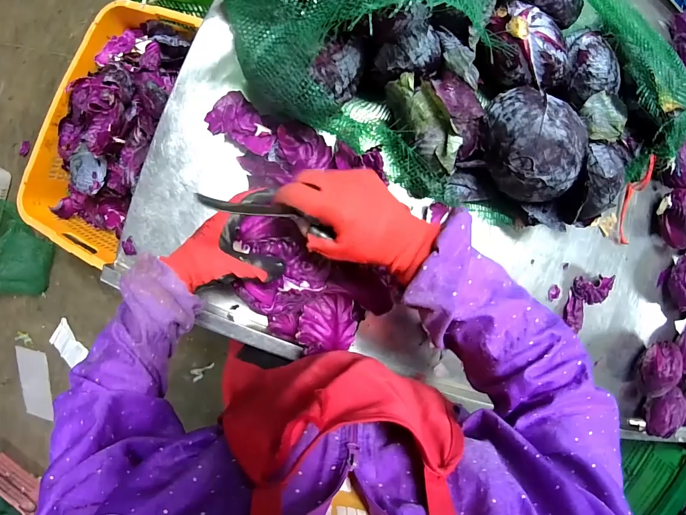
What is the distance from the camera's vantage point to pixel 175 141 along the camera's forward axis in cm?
46.5

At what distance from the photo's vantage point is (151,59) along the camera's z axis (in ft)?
2.18

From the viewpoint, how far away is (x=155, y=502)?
176 mm

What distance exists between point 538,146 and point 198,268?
1.329ft

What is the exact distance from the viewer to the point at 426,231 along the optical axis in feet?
1.11

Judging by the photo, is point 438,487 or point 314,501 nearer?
point 314,501

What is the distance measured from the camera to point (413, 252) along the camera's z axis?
0.33m

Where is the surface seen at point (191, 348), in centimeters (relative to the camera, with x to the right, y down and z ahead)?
(-52.6, 32.9, 121.4)

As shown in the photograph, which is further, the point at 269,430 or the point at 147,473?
the point at 269,430

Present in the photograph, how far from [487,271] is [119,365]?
0.36 metres

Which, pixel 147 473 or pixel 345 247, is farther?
pixel 345 247

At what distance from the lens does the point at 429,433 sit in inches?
11.65

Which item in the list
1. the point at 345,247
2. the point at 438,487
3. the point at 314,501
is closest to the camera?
the point at 314,501

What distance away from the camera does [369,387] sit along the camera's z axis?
1.001 feet

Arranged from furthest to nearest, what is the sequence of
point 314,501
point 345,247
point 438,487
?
point 345,247 > point 438,487 > point 314,501

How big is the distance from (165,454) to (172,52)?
777 mm

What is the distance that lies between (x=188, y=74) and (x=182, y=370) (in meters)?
1.08

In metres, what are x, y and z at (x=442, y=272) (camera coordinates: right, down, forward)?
(0.084, 0.013, 0.306)

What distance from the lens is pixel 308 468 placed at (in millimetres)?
231

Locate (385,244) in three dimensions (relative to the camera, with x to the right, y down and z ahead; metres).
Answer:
(0.036, -0.011, 0.315)

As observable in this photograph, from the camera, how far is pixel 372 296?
1.454ft

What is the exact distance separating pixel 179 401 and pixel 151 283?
1127mm

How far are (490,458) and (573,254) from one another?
1.454 ft
